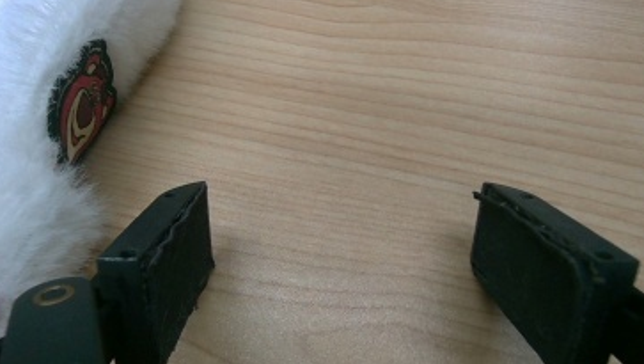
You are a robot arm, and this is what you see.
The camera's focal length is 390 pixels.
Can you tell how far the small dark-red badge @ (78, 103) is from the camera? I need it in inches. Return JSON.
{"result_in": 4.3}
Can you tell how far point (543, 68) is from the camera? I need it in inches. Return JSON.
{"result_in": 5.7}
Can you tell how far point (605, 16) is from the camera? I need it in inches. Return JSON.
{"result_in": 6.2}
